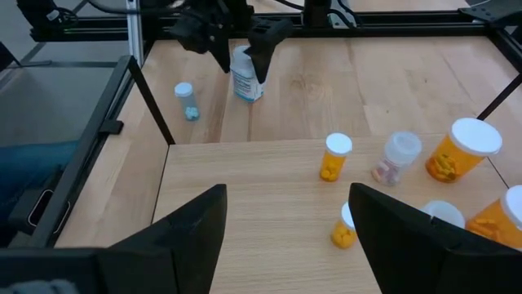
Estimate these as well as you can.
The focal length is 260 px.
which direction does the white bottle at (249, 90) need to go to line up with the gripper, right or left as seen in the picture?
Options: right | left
right
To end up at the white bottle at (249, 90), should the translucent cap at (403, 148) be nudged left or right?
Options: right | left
left
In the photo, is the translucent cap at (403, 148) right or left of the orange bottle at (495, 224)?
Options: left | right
left
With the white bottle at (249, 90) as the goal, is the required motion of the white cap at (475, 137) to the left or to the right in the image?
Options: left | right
left
